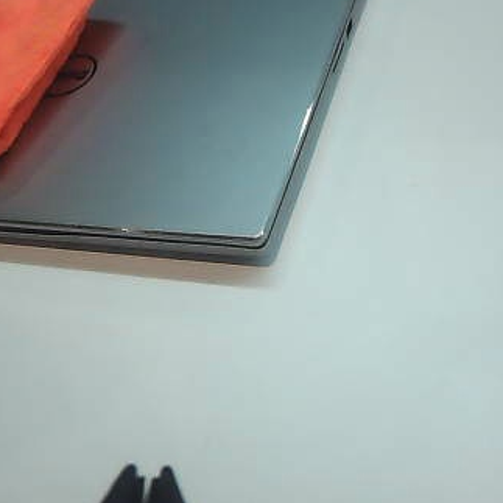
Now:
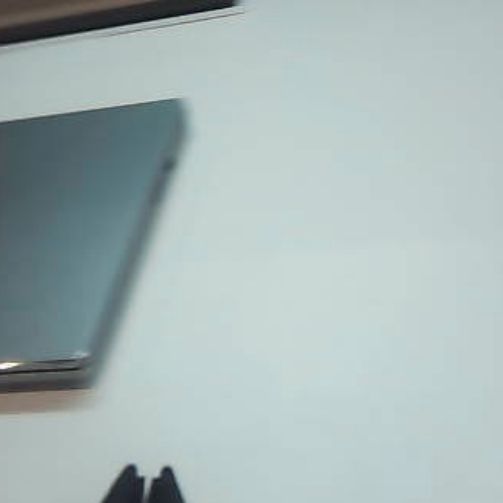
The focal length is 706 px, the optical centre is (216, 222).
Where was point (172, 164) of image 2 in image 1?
[354, 25]
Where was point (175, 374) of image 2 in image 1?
[354, 261]
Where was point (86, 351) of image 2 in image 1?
[262, 229]
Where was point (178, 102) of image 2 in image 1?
out of view
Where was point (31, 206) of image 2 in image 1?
[202, 65]
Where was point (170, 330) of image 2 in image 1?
[349, 213]
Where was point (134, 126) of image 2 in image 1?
out of view
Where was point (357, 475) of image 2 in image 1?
out of view
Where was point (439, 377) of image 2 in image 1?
out of view
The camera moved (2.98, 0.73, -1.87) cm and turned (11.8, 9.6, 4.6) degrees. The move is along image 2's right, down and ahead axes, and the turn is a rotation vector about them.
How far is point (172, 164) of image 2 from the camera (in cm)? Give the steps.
Same point in image 1: (354, 25)
Lens distortion: small
With the camera's turn undone = (354, 25) rotated by (-11.8, -9.6, -4.6) degrees = (221, 172)
Parallax in x = 221 − 172 = 49 px
Pixels from centre = 221 − 216 = 5 px
Depth = (focal length × move right − pixels from centre × move ahead) / parallax = (706 × 2.98 − 5 × (-1.87)) / 49 = (2103.88 − (-9.35)) / 49 = 2113.23 / 49 = 43.1 cm
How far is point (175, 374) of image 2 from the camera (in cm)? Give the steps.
Same point in image 1: (354, 261)
Lens distortion: small
With the camera's turn undone = (354, 261) rotated by (-11.8, -9.6, -4.6) degrees = (245, 402)
Parallax in x = 245 − 175 = 70 px
Pixels from centre = 245 − 216 = 29 px
Depth = (focal length × move right − pixels from centre × move ahead) / parallax = (706 × 2.98 − 29 × (-1.87)) / 70 = (2103.88 − (-54.23)) / 70 = 2158.11 / 70 = 30.8 cm
